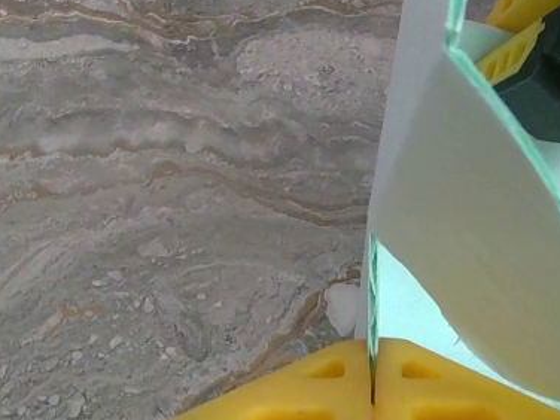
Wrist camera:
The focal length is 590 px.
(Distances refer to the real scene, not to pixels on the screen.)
Distance from point (99, 30) to point (66, 200)? A rough figure will do.
Answer: 9 cm
Estimate the distance from the camera to point (66, 200). A rough figure will do.
Answer: 24 cm
the depth at point (179, 20)? A rough figure will do.
Answer: 28 cm
Depth estimate for point (49, 94), please. A rough figure will do.
Answer: 26 cm
How far back from the lens is point (245, 239)? A rough figure will do.
Answer: 23 cm
